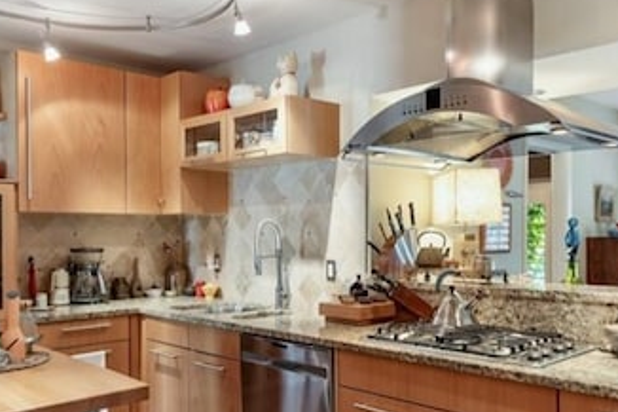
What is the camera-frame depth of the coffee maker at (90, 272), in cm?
388.1
